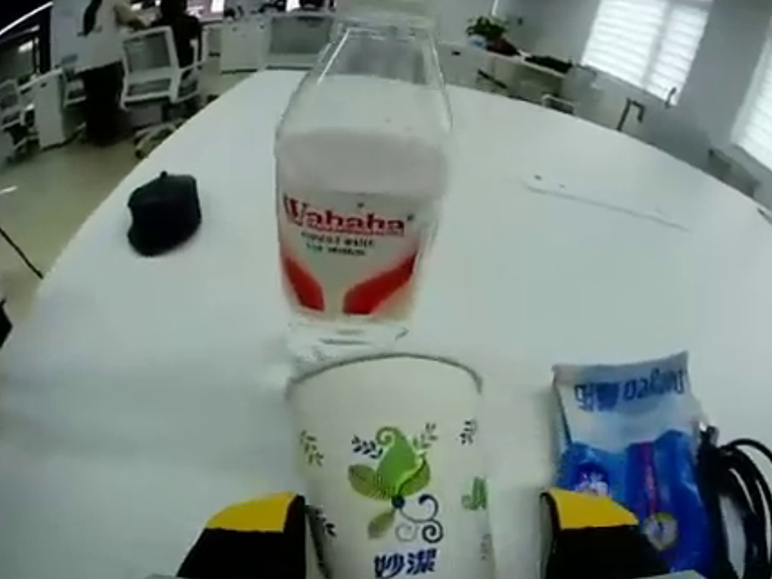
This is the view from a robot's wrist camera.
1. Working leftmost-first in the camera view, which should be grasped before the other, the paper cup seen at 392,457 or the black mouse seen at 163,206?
The black mouse
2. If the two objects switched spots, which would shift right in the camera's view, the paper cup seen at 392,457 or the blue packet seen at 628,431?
The paper cup
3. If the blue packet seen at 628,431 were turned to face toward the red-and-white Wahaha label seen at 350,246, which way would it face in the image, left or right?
Left
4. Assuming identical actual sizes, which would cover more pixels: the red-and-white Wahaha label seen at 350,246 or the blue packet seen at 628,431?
The red-and-white Wahaha label
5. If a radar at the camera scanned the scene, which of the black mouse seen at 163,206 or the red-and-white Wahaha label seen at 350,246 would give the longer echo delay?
The black mouse
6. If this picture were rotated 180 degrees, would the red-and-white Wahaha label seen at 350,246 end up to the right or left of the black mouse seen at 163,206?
Left
